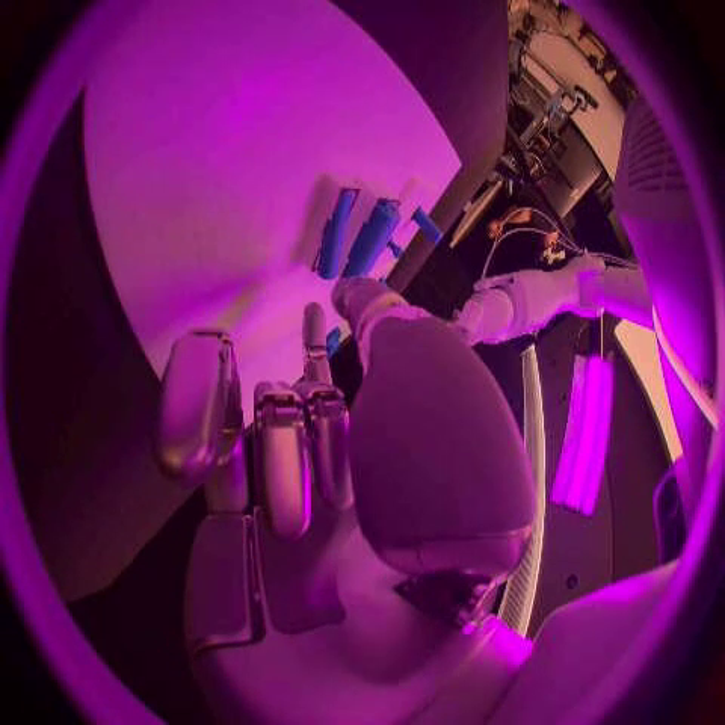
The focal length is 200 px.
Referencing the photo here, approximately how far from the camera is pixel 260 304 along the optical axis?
0.453ft

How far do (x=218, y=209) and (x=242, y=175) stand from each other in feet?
0.050

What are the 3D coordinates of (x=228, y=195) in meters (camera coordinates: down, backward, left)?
(-0.057, -0.065, 0.055)

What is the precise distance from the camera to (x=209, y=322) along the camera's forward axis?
0.104 m

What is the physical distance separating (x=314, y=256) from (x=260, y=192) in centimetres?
5.7

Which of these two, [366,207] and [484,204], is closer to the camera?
[366,207]

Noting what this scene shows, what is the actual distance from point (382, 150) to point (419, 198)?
125mm

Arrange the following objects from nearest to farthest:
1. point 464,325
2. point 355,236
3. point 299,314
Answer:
1. point 355,236
2. point 299,314
3. point 464,325

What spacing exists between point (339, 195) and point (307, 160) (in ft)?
0.083

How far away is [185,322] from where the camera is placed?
3.44 inches

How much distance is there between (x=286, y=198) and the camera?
0.092 metres

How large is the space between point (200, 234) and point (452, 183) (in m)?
0.374

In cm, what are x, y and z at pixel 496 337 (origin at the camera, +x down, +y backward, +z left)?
(-4.0, -35.6, -28.2)

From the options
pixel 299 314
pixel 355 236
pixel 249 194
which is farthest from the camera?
pixel 299 314

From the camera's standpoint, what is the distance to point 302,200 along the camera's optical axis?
10.1cm

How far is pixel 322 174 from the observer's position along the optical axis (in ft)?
0.316

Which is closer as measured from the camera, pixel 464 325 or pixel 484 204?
pixel 464 325

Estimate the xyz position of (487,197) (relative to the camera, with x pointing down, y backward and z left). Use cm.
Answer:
(-106.2, -122.8, -104.3)

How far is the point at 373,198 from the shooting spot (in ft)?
0.398

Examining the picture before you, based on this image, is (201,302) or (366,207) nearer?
(201,302)

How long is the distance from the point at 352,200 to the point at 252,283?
76mm

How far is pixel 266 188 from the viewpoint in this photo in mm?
78

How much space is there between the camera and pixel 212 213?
0.065 metres
